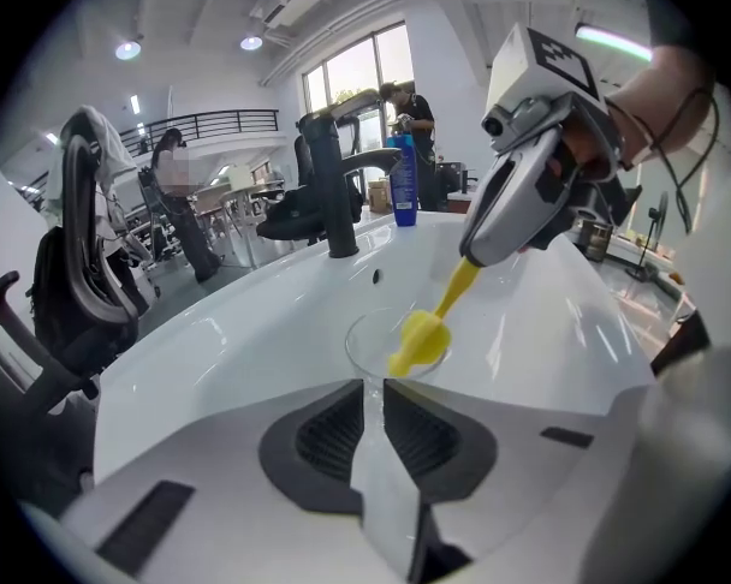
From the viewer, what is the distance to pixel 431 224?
38.3 cm

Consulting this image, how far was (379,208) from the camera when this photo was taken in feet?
11.296

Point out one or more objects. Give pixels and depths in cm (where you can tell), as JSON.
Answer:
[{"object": "clear glass cup", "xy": [391, 340]}, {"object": "yellow brush", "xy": [421, 338], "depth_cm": 13.2}]

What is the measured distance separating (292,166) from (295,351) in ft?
19.224

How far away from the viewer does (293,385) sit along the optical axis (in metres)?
0.139

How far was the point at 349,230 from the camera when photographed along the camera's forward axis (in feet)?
0.801

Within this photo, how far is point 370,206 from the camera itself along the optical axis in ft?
11.617

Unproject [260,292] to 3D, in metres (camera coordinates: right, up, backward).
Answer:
(-0.121, -0.001, -0.192)

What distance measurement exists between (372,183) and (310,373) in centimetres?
389.2

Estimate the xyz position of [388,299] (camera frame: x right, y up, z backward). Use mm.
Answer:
(35, -12, -268)

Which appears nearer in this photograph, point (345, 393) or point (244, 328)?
point (345, 393)

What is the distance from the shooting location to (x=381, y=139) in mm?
3273

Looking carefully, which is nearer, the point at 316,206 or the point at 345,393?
the point at 345,393

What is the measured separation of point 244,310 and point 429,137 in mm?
2247

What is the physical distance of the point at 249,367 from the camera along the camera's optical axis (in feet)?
0.405

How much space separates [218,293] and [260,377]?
0.131 m

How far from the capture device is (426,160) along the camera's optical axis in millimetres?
1599

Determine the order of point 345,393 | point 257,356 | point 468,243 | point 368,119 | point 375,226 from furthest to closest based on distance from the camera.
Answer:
point 368,119 → point 375,226 → point 257,356 → point 468,243 → point 345,393
